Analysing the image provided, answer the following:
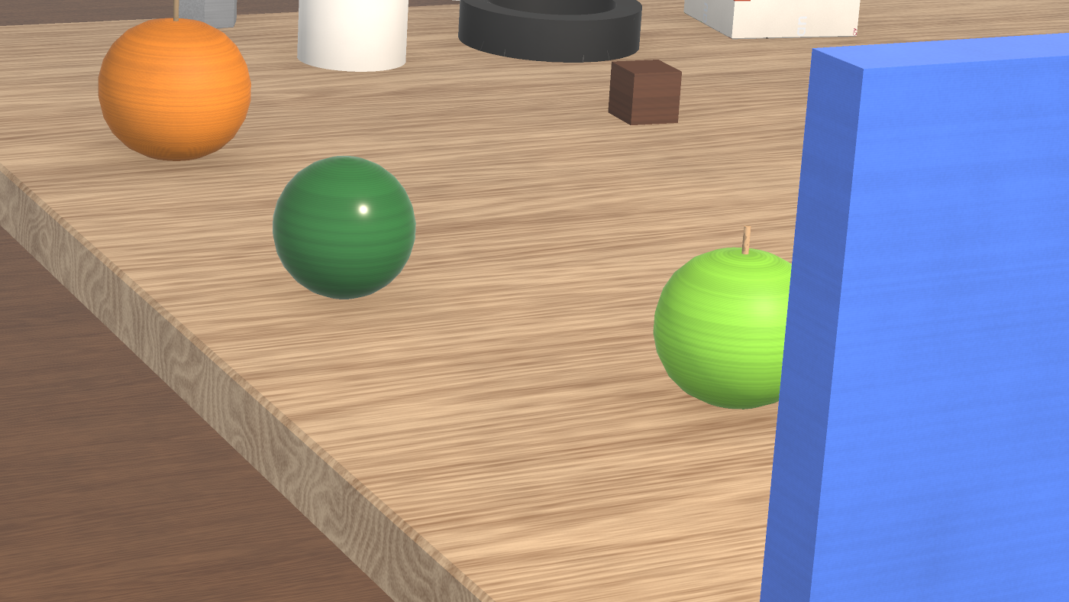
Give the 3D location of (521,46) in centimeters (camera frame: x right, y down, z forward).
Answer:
(-0.7, -14.2, 145.6)

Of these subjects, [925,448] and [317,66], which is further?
[317,66]

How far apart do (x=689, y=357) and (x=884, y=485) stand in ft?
1.060

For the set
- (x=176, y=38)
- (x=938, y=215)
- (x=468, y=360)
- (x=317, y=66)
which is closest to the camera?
(x=938, y=215)

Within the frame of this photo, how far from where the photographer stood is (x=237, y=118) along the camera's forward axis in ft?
3.934

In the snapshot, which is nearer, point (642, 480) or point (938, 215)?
point (938, 215)

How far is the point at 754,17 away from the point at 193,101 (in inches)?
18.46

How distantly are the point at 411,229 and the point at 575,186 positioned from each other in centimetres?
20.6

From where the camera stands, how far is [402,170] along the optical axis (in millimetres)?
1221

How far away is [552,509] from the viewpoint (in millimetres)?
841

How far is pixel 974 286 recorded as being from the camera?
1.939 feet

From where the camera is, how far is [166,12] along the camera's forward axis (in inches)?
177.62

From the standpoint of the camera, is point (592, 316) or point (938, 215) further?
point (592, 316)

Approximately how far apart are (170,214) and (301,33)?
306mm

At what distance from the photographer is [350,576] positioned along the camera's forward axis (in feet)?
7.629

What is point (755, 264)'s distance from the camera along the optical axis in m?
0.922

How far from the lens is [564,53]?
57.29 inches

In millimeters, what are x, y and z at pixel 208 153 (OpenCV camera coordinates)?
(-152, -68, 1205)

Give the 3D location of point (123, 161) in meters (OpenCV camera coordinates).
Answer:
(-0.191, -0.065, 1.207)

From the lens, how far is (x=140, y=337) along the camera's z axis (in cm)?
103.3

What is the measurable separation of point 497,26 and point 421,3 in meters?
3.283

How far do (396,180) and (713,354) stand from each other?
0.573 feet

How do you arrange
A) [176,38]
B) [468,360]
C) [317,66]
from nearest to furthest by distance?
1. [468,360]
2. [176,38]
3. [317,66]
